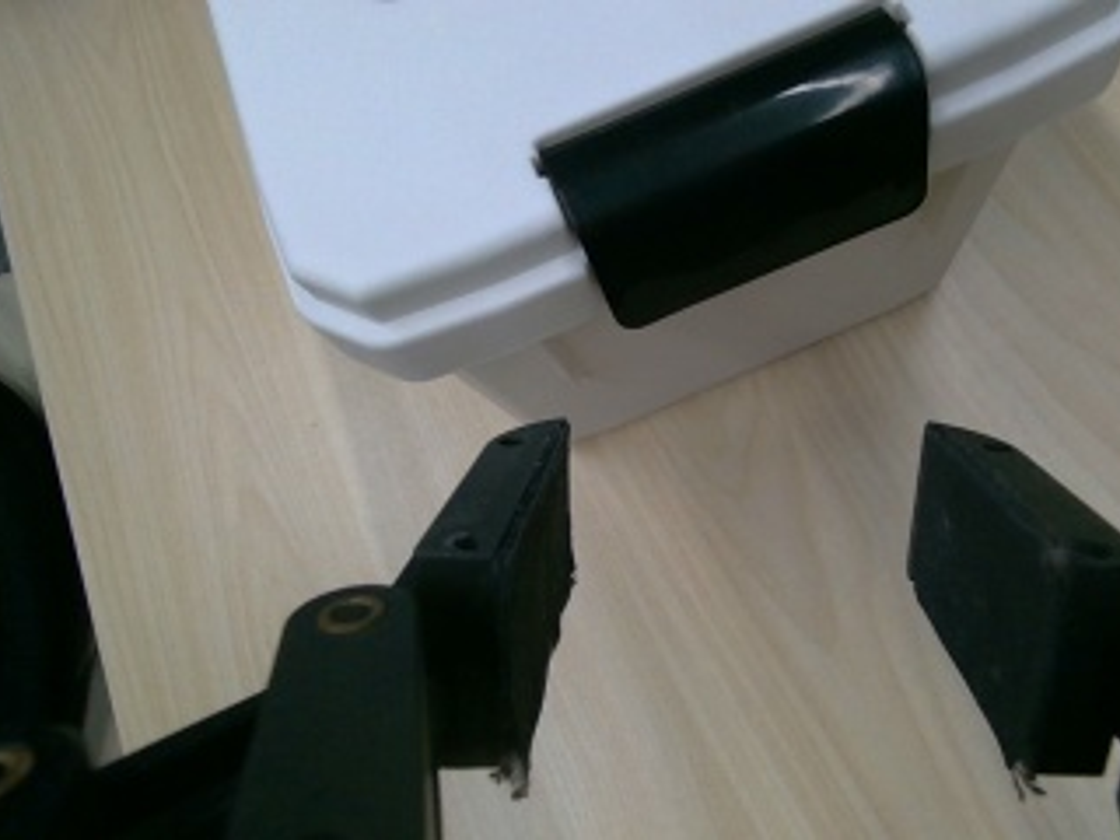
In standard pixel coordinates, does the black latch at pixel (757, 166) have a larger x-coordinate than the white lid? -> yes
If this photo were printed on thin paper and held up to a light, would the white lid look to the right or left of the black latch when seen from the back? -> right
